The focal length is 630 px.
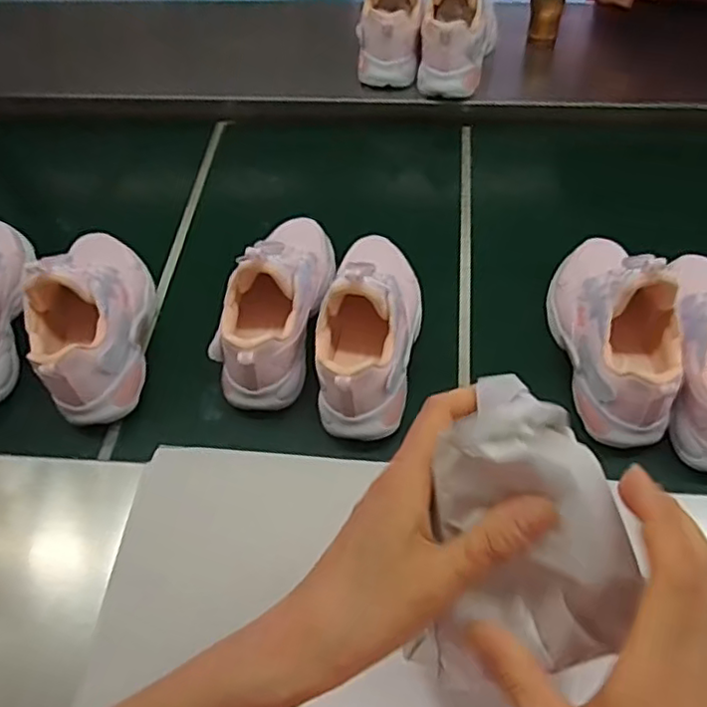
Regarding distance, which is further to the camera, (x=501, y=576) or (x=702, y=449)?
(x=702, y=449)

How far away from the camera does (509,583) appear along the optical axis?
26.6 centimetres

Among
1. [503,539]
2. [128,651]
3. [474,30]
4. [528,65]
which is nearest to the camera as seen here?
[503,539]

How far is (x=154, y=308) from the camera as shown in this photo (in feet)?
2.137

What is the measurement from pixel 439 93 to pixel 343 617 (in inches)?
27.06

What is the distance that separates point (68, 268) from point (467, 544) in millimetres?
451

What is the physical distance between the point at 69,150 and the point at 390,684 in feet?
2.985

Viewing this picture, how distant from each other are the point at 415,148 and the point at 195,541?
666 millimetres

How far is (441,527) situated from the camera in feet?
0.869

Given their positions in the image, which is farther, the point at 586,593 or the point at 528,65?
the point at 528,65

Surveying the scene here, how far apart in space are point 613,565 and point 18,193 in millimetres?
963

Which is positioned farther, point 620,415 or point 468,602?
point 620,415

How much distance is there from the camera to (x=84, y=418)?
1.839 ft

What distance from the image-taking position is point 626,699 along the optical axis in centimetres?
21.8

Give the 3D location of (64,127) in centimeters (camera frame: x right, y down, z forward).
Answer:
(-42.4, -33.1, 95.5)

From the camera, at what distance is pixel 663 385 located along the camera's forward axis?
0.465m

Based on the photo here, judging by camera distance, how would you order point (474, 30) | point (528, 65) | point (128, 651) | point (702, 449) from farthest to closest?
point (528, 65), point (474, 30), point (702, 449), point (128, 651)

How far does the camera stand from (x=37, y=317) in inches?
22.26

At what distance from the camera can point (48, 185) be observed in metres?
0.986

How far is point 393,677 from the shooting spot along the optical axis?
36.7cm

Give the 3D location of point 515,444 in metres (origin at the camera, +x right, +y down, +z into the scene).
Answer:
(0.063, 0.036, 0.243)

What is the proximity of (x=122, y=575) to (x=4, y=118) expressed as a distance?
2.405 ft

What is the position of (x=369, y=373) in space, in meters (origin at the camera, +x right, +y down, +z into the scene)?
(0.013, 0.016, 0.499)
